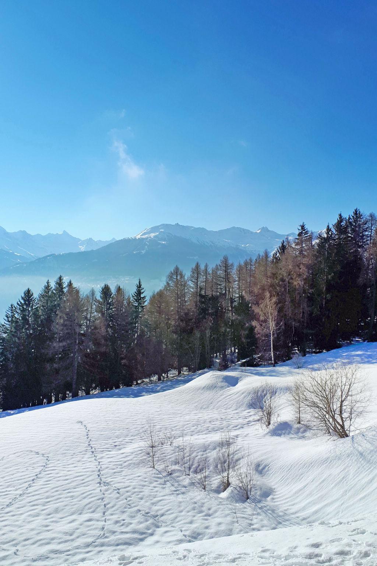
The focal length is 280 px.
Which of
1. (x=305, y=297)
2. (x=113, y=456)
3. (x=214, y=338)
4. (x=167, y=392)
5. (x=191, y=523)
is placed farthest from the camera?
(x=214, y=338)

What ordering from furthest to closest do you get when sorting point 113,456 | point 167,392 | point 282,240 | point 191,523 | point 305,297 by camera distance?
point 282,240
point 305,297
point 167,392
point 113,456
point 191,523

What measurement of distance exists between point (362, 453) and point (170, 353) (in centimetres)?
3204

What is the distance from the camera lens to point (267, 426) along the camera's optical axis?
47.5 feet

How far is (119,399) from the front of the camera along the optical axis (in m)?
21.8

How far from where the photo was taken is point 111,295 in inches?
1812

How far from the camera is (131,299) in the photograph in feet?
187

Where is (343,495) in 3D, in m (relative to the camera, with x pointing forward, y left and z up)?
(7.39, -4.10, -5.62)

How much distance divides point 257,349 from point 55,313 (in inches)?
1149

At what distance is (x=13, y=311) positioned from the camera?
40.1 meters

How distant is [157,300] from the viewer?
143 ft

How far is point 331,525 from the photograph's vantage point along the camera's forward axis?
5828 millimetres

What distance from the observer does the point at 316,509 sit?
7.58 m

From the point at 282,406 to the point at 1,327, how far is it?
39006 mm

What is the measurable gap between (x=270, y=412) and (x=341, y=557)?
1133 cm

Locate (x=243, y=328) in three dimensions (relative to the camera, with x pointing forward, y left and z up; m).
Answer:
(39.09, -7.70, -6.36)

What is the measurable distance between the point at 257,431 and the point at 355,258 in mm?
30561

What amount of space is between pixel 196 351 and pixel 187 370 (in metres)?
7.53

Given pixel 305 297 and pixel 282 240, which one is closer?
pixel 305 297

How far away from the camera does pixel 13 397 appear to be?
34.9 metres

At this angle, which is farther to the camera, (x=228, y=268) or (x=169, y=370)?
(x=228, y=268)

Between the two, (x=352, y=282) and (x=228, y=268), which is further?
(x=228, y=268)

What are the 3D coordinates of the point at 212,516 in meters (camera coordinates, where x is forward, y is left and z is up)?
(7.82, -0.66, -6.53)
